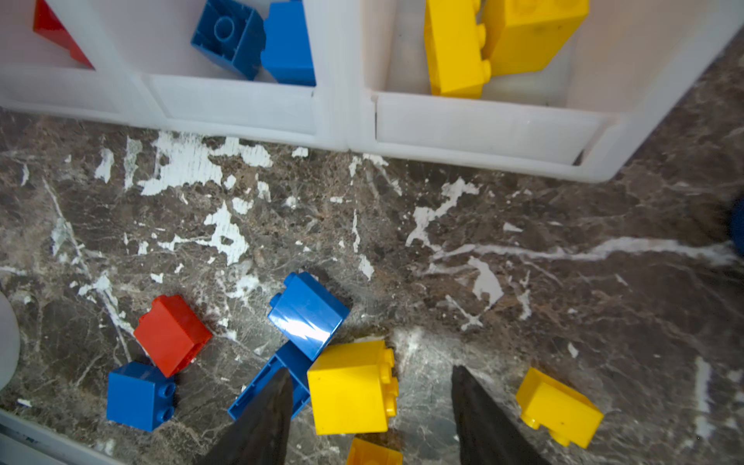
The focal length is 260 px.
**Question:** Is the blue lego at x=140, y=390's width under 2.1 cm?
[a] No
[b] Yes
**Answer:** [a] No

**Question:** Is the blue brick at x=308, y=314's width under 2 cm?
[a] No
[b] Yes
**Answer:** [a] No

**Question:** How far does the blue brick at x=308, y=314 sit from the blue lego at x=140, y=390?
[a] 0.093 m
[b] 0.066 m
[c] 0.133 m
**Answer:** [c] 0.133 m

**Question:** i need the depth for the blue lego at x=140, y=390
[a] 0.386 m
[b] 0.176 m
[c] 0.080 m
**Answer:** [b] 0.176 m

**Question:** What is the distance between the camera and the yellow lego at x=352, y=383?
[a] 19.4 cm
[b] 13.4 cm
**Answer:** [b] 13.4 cm

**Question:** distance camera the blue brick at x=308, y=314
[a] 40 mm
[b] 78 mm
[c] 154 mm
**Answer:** [c] 154 mm

